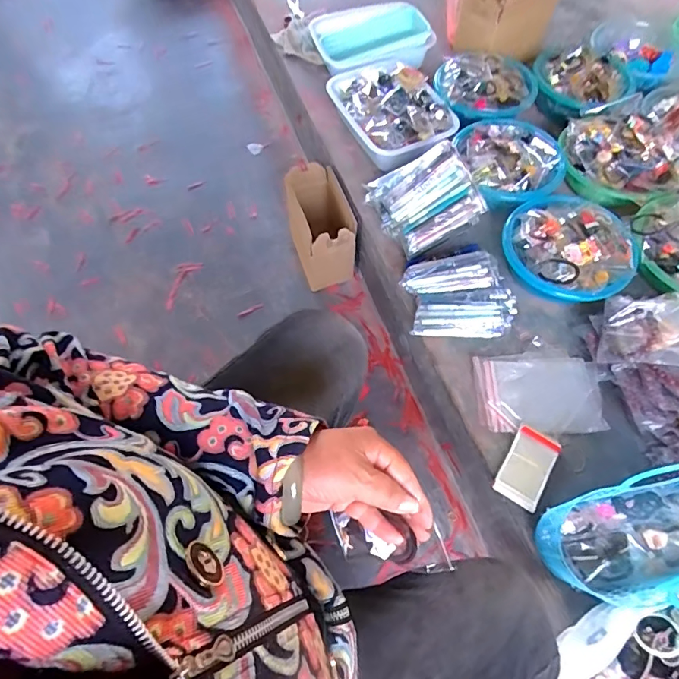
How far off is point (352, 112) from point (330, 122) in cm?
8.1

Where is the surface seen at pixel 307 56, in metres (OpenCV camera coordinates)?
(-0.082, -0.722, 1.136)

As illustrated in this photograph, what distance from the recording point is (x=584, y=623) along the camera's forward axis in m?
0.536

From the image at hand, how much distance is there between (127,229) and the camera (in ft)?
3.829

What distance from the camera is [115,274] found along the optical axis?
1179 millimetres

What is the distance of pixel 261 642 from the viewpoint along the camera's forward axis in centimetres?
22.3

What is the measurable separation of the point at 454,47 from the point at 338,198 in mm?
491

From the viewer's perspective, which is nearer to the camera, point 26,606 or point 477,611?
point 26,606

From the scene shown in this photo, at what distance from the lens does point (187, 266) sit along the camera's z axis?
109.8cm

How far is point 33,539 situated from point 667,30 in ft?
4.998

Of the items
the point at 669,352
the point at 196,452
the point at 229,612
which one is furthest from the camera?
the point at 669,352

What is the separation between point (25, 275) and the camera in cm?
122.9

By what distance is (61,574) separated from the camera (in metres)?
0.140

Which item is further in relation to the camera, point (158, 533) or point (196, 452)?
point (196, 452)

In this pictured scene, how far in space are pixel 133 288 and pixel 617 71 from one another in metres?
1.253

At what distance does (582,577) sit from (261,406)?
48.0 centimetres

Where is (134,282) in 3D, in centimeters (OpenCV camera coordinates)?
(-52.7, -14.7, 114.2)

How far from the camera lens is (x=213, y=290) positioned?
42.33 inches

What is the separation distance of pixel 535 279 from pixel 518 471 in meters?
0.339

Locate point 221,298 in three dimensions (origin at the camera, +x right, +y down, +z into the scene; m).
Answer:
(-0.281, -0.099, 1.062)

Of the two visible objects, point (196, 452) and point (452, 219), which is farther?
point (452, 219)

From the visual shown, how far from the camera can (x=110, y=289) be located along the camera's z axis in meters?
1.147

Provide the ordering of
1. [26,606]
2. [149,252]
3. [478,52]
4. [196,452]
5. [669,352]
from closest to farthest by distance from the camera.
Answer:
[26,606], [196,452], [669,352], [478,52], [149,252]
